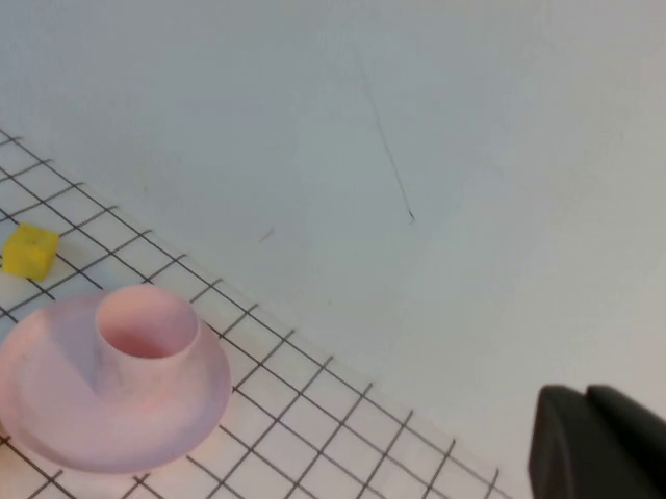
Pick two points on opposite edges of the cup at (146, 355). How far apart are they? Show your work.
Real size ≈ 10.5 cm
Endpoints: (145, 409), (149, 284)
Size in pixels = √((149 - 145)² + (409 - 284)²) = 125 px
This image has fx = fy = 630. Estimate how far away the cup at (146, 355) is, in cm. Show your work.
Depth = focal length × real size / size in pixels = 630 × 10.5 / 125 = 52.9 cm
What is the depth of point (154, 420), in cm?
53.0
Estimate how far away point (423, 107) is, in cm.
46.8
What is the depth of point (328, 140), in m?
0.523
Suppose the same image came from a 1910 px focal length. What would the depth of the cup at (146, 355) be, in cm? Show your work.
Depth = focal length × real size / size in pixels = 1910 × 10.5 / 125 = 160.4 cm
